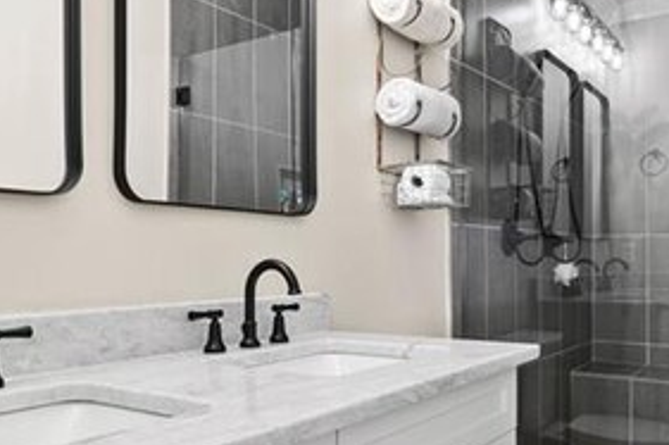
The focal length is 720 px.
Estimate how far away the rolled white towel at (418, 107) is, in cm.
209.2
